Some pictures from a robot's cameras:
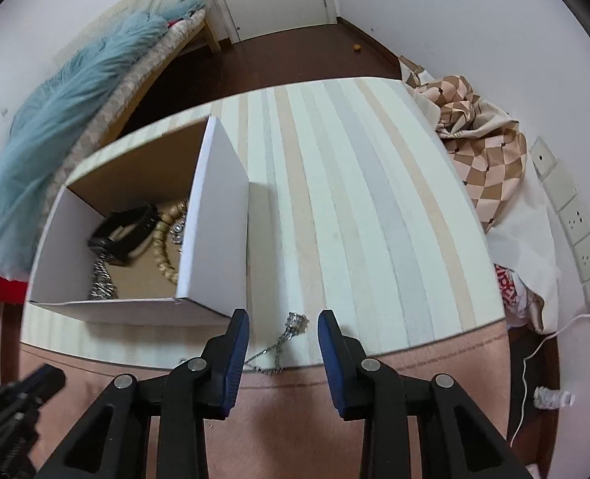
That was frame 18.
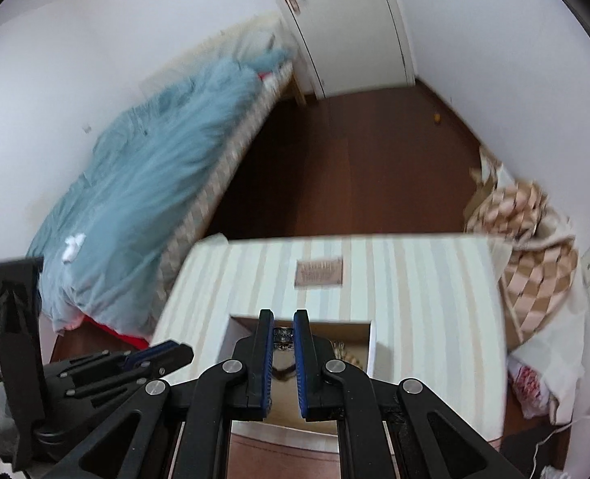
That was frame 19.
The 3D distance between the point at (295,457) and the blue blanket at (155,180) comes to 0.636 meters.
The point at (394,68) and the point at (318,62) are 0.668 meters apart.
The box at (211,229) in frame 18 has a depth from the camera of 0.120 meters.
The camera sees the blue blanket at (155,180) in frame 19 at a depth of 0.549 meters.
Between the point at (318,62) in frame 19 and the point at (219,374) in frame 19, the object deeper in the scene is the point at (318,62) in frame 19.
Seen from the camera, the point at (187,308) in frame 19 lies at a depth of 0.418 meters.
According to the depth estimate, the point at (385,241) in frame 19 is 0.374 meters from the camera.
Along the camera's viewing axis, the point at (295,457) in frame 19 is 0.217 meters out.
